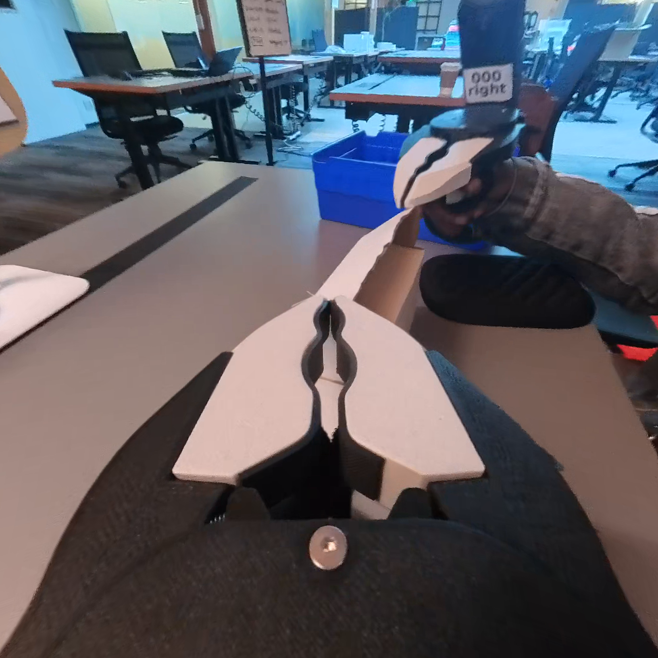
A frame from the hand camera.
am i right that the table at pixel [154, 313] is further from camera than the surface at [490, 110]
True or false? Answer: True.
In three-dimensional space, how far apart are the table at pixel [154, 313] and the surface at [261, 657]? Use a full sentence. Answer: distance from the table at pixel [154, 313] to the surface at [261, 657] is roughly 37.7 centimetres
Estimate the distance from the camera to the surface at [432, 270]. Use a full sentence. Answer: From the lens, the surface at [432, 270] is about 39.4 centimetres away.
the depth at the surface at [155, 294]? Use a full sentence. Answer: The distance between the lens and the surface at [155, 294] is 38.8 centimetres.
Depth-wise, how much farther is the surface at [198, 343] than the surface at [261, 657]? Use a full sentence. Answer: The camera's distance to the surface at [198, 343] is greater than its distance to the surface at [261, 657] by 28.6 centimetres.
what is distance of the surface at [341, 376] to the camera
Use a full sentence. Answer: From the lens, the surface at [341, 376] is about 10.5 centimetres away.
